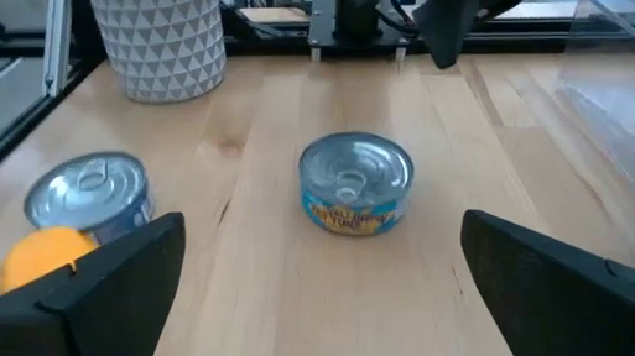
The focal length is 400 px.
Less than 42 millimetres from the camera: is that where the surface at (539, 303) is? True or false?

false

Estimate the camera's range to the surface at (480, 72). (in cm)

around 48.6 centimetres

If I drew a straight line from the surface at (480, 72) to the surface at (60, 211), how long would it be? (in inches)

around 18.0 inches

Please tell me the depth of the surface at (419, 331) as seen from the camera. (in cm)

around 24.2 centimetres

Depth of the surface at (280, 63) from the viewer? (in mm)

around 509 millimetres

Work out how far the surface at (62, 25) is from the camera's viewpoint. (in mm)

around 463 millimetres

